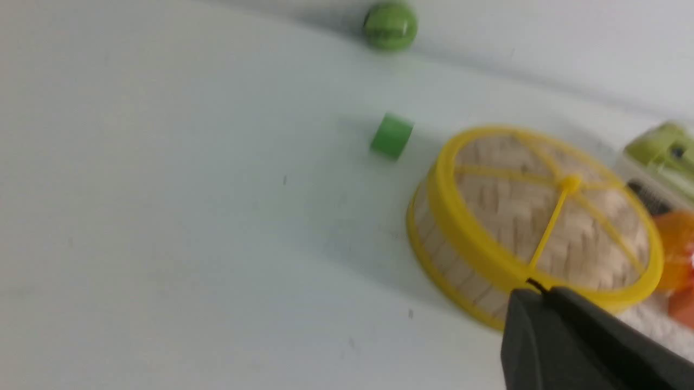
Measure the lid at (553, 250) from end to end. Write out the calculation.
True span ≈ 19.0 cm
Edges: (430, 169), (634, 304)
Span in pixels = √((634 − 430)² + (304 − 169)²) = 245 px
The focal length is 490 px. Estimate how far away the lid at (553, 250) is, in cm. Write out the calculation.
Distance from the camera = focal length × true span / span in pixels = 490 × 19.0 / 245 = 38.0 cm
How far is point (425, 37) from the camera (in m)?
0.696
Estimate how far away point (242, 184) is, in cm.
45.0
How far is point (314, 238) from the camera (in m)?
0.434
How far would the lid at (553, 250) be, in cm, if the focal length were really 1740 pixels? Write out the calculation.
Distance from the camera = focal length × true span / span in pixels = 1740 × 19.0 / 245 = 134.9 cm
